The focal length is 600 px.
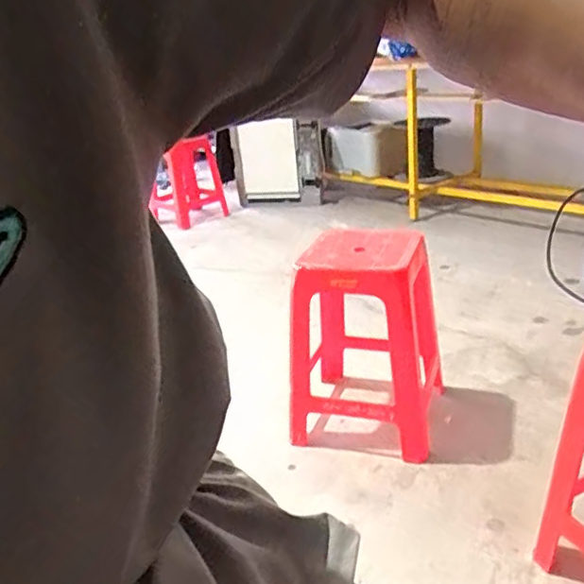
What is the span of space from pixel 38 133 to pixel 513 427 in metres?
1.445

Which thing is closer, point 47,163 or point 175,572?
point 47,163

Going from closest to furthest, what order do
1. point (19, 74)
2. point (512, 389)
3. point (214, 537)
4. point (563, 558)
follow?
point (19, 74)
point (214, 537)
point (563, 558)
point (512, 389)

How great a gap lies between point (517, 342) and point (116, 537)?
175.0cm

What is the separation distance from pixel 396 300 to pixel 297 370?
0.985ft

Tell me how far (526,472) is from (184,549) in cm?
116.1

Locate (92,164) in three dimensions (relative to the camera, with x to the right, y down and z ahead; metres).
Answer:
(-0.072, -0.046, 0.218)

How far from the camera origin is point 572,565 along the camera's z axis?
107.8cm

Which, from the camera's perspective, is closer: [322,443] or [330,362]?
[322,443]

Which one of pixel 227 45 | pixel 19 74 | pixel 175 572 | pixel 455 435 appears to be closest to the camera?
pixel 19 74

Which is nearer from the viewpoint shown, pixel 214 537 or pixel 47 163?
pixel 47 163

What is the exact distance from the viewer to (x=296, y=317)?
1355 millimetres

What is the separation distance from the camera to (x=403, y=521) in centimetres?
126.1

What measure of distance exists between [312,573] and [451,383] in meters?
1.391

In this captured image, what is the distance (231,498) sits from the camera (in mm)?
358

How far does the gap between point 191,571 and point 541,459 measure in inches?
47.87

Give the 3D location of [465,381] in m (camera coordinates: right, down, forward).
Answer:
(0.477, 0.246, 1.663)

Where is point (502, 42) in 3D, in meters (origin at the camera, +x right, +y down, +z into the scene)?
(0.073, -0.087, 0.211)

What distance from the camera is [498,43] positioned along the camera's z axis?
0.699 feet

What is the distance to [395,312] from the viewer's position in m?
1.269

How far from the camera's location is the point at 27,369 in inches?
8.41

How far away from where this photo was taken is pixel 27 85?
0.193 metres

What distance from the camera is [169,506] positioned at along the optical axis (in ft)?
0.945
